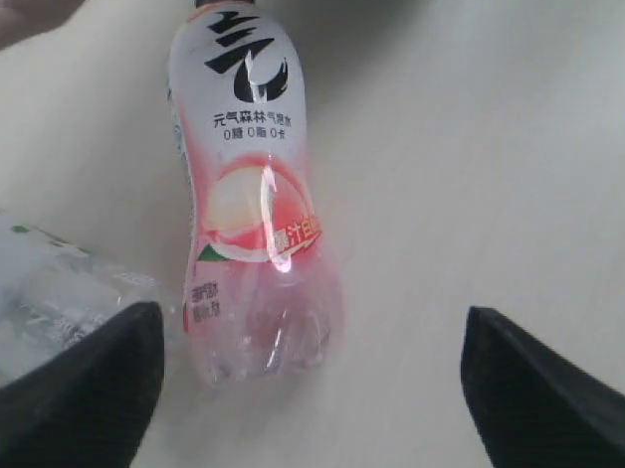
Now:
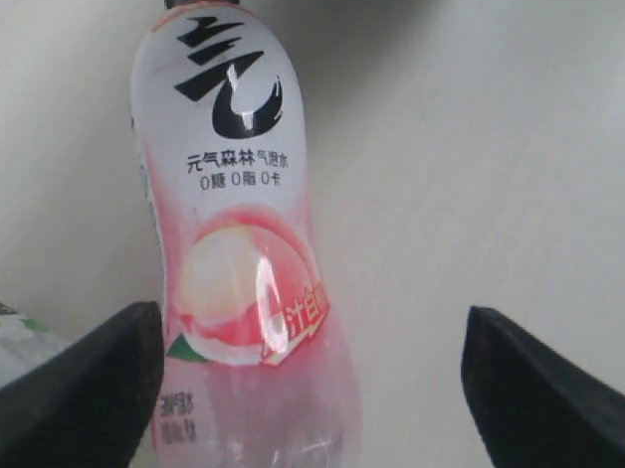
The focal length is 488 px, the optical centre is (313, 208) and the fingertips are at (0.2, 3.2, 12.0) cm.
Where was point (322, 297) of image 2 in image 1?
[315, 224]
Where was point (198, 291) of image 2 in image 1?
[221, 213]
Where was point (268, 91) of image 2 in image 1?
[276, 69]
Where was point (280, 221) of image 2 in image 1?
[285, 166]
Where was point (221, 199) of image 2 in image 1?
[239, 147]
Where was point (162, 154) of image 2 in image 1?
[194, 113]
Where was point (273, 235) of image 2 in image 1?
[279, 176]
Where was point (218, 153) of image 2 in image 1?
[238, 112]
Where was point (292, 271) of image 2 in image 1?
[292, 203]
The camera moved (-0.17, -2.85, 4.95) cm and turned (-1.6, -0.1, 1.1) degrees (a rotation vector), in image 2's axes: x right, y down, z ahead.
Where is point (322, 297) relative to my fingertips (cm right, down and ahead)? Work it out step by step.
In image 1: (315, 224)
Lens distortion: small
With the camera's turn undone = (315, 224) rotated by (1.6, 0.1, -1.1) degrees = (316, 210)
Shift in y = 210 − 297 = -87 px
Pixels from centre = 210 − 208 = 2 px
Depth = (focal length × move down − pixels from centre × move ahead) / shift = (488 × (-2.85) − 2 × 4.95) / (-87) = (-1390.8 − 9.9) / (-87) = -1400.7 / (-87) = 16.1 cm
Right of the camera = (x − centre x) × depth / focal length = (322 − 313) × 16.1 / 488 = 0.3 cm
Down from the camera = (y − centre y) × depth / focal length = (297 − 208) × 16.1 / 488 = 2.9 cm
Offset = (right, down, depth) − fingertips = (0.3, 2.9, 16.1) − (0.2, 3.2, 12.0) = (0.1, -0.3, 4.1) cm
If I closed now, would that point be between the fingertips? no
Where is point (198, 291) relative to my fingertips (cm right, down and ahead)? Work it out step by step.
In image 1: (221, 213)
Lens distortion: small
With the camera's turn undone = (221, 213) rotated by (1.6, 0.1, -1.1) degrees = (222, 201)
Shift in y = 201 − 291 = -90 px
Pixels from centre = 201 − 208 = -7 px
Depth = (focal length × move down − pixels from centre × move ahead) / shift = (488 × (-2.85) − (-7) × 4.95) / (-90) = (-1390.8 − (-34.65)) / (-90) = -1356.15 / (-90) = 15.1 cm
Right of the camera = (x − centre x) × depth / focal length = (198 − 313) × 15.1 / 488 = -3.6 cm
Down from the camera = (y − centre y) × depth / focal length = (291 − 208) × 15.1 / 488 = 2.6 cm
Offset = (right, down, depth) − fingertips = (-3.6, 2.6, 15.1) − (0.2, 3.2, 12.0) = (-3.8, -0.6, 3.1) cm
If I closed now, would that point be between the fingertips? no
